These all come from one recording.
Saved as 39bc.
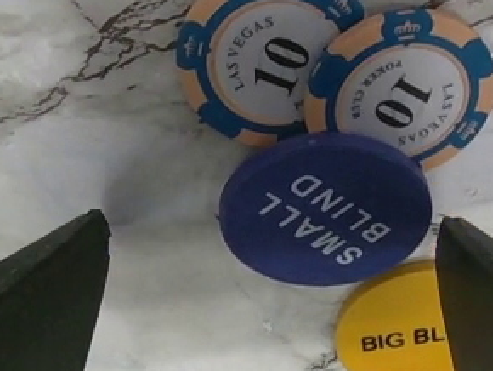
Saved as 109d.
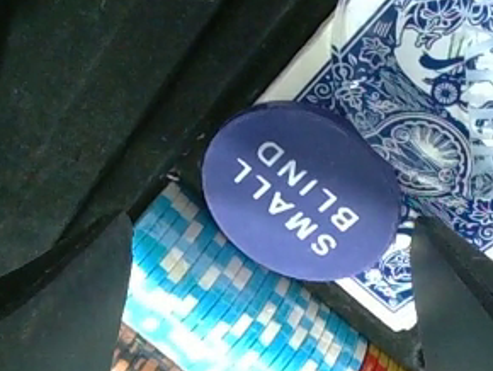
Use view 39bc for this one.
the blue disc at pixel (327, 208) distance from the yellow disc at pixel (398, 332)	0.051 meters
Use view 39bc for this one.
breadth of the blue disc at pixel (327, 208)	0.047 meters
